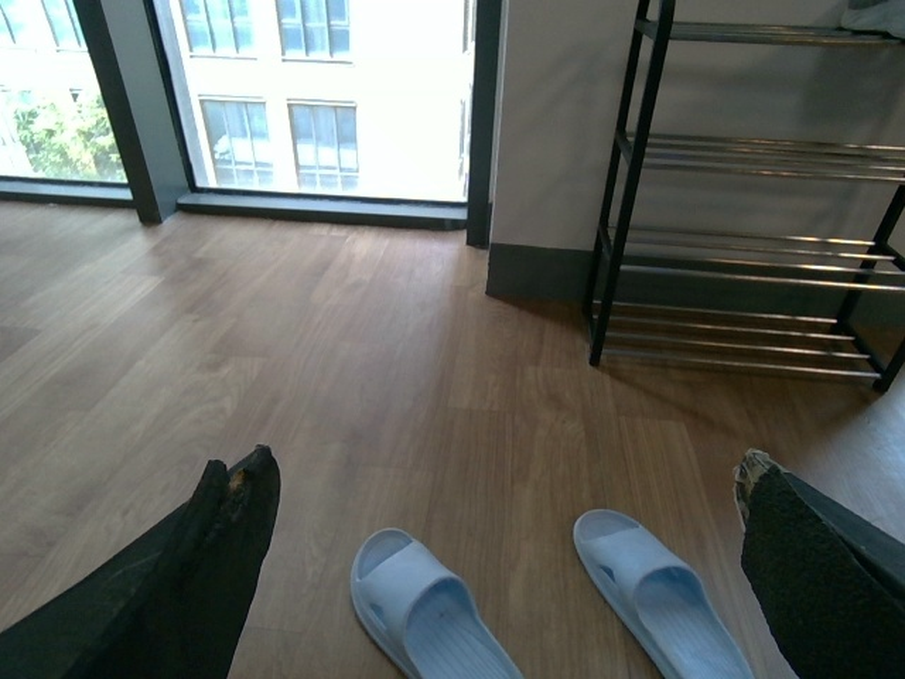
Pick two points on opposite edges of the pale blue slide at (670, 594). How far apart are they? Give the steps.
Actual size ≈ 8.7 cm
Endpoints: (628, 626), (696, 575)
Size in the image = √((696 - 628)² + (626 - 575)²) = 85 px
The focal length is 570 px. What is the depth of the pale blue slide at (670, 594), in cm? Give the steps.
Depth = focal length × actual size / size in the image = 570 × 8.7 / 85 = 58.3 cm
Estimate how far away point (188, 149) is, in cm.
154.9
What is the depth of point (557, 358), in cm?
98.4
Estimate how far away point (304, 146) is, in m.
1.626
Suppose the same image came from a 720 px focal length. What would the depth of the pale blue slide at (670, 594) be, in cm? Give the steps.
Depth = focal length × actual size / size in the image = 720 × 8.7 / 85 = 73.7 cm
